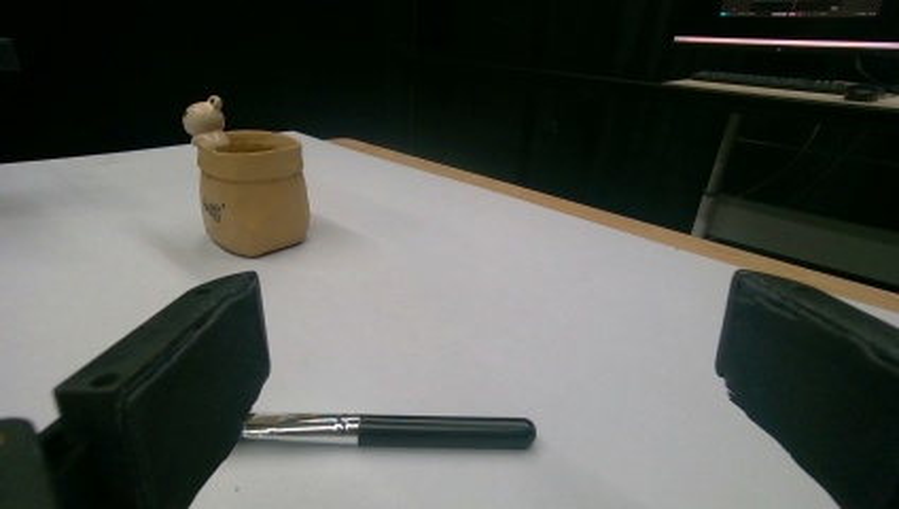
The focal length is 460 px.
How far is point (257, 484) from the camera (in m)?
0.172
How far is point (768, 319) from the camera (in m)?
0.071
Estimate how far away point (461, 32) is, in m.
1.509
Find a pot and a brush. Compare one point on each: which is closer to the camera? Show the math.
Pot: at (253, 191), depth ≈ 31.8 cm
Brush: at (393, 431), depth ≈ 19.0 cm
Comparison: 19.0 < 31.8
Closer: brush
